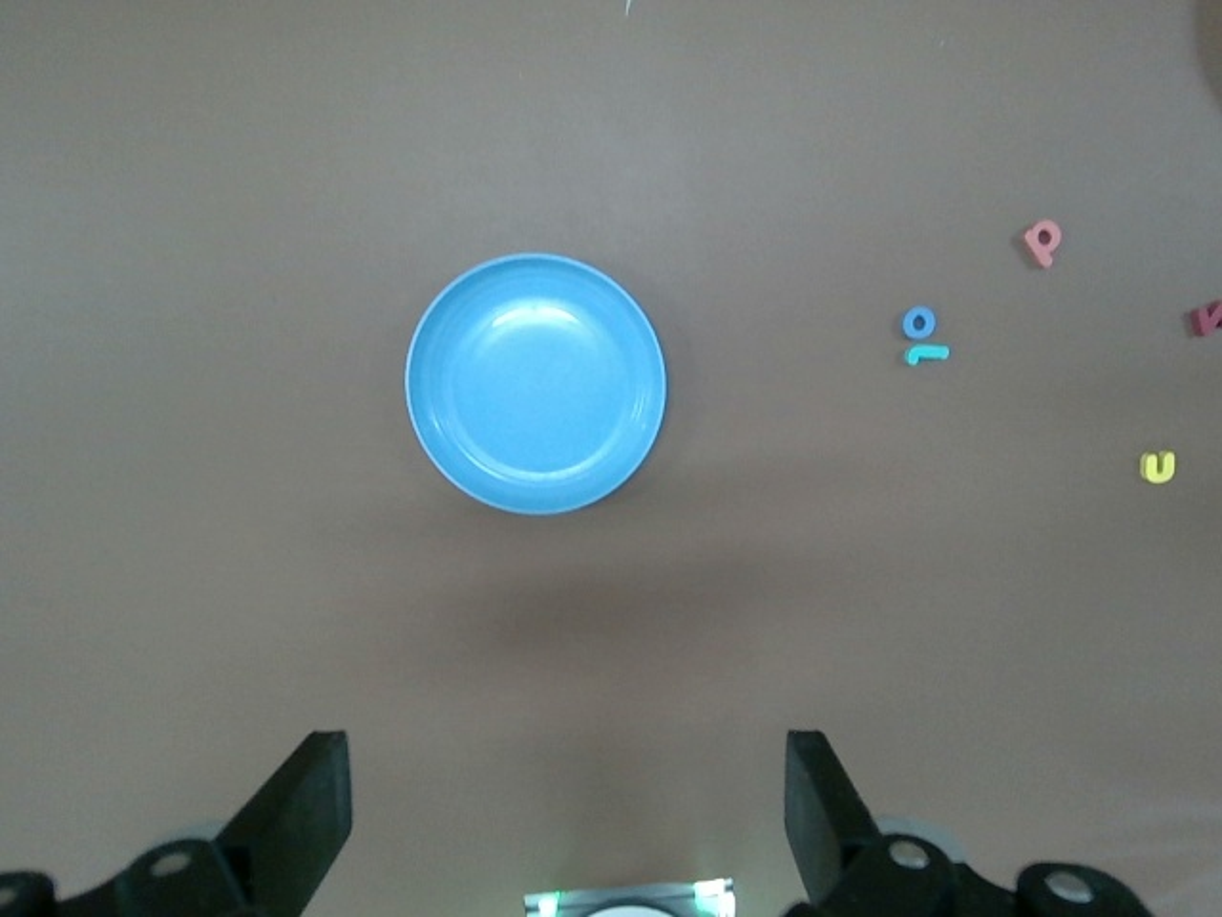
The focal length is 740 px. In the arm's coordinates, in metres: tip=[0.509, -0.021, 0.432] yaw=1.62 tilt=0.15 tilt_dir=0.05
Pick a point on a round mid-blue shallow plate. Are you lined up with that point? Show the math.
Round mid-blue shallow plate: pixel (537, 371)
Spot straight below the gripper: (602, 416)
Offset right in the image ≈ -0.050 m
Offset up in the image ≈ 0.037 m
Image right, in the arm's axes = (cos(yaw), sin(yaw)) = (cos(1.62), sin(1.62)) = (-0.049, 0.999)
Image up, in the arm's axes = (-sin(yaw), cos(yaw)) = (-0.999, -0.049)
Move = offset right * image right + offset up * image up = -0.050 * (-0.049, 0.999) + 0.037 * (-0.999, -0.049) = (-0.035, -0.052) m
New position = tip + move = (0.509, -0.021) + (-0.035, -0.052) = (0.474, -0.073) m
Length of the move = sqrt((-0.035)^2 + (-0.052)^2) = 0.063 m
Lined up (within 0.02 m)? 0.063 >= 0.02, so no
